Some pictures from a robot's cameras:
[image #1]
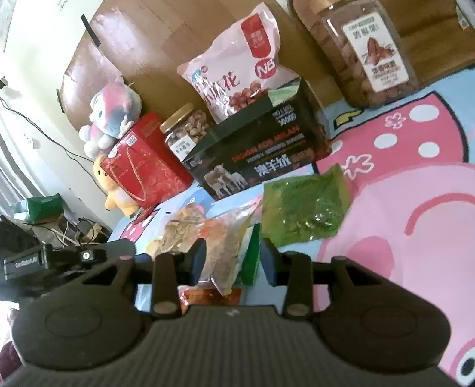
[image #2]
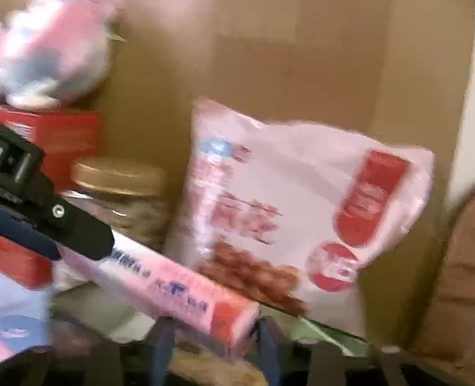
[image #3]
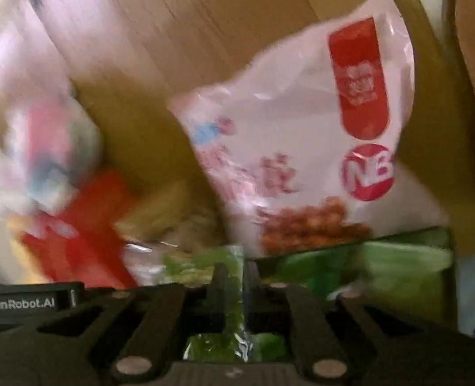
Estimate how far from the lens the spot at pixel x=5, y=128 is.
57.7 centimetres

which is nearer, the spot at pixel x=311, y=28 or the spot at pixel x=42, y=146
the spot at pixel x=311, y=28

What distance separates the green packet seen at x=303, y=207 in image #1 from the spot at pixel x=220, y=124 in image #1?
26.3 centimetres

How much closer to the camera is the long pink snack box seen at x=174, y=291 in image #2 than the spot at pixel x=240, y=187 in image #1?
18.4 centimetres

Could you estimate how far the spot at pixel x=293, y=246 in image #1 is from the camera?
19.0 centimetres

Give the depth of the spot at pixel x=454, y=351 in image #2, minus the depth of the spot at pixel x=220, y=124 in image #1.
-10.3 centimetres

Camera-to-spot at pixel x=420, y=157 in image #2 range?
31.8 centimetres

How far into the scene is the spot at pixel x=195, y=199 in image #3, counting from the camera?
32.3 centimetres

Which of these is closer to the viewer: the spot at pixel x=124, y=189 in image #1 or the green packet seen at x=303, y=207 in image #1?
the green packet seen at x=303, y=207 in image #1

